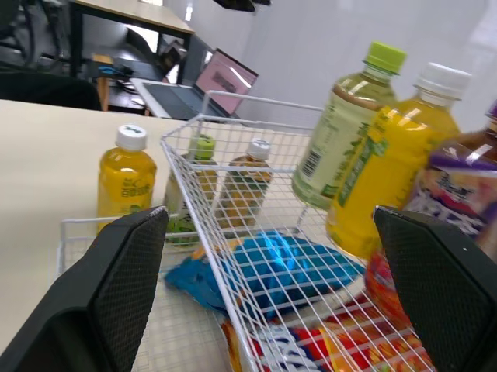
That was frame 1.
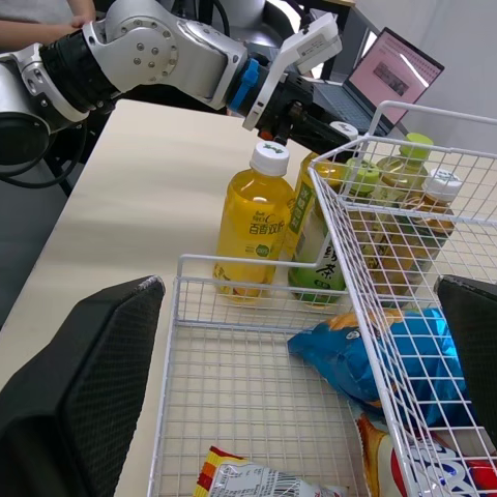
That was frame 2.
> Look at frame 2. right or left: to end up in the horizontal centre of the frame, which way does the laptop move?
left
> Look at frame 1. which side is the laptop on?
left
